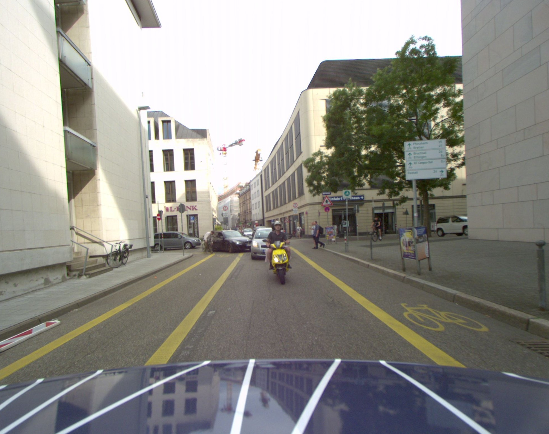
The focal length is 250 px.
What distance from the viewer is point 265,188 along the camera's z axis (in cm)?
6743

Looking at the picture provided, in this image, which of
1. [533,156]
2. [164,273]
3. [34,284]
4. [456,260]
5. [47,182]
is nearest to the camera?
[34,284]

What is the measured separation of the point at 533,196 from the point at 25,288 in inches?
703

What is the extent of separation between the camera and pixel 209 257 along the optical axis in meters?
14.8

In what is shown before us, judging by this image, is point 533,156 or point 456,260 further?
point 533,156

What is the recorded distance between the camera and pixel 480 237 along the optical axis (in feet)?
44.9

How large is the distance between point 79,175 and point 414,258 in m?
12.0

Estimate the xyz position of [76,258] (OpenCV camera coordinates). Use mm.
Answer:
(-7683, 1578, 9038)

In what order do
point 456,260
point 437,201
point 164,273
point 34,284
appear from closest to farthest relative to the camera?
point 34,284, point 456,260, point 164,273, point 437,201

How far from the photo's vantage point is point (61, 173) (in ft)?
24.9

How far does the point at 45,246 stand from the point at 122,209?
5.00 meters

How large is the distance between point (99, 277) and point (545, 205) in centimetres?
1701

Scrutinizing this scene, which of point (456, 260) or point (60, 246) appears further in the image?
point (456, 260)

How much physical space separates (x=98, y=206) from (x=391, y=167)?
56.9ft

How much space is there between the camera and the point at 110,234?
10.2 meters

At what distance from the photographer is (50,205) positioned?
698 cm

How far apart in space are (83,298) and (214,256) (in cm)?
916

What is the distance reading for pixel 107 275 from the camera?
9.02m

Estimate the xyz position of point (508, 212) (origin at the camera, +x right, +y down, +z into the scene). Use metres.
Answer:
(10.27, -0.12, 12.31)

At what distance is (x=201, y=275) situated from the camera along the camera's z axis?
9.20 m

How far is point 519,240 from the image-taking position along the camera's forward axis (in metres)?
11.8

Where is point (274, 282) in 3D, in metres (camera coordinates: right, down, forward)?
(-0.04, 1.98, 7.57)

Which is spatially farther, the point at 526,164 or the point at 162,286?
the point at 526,164
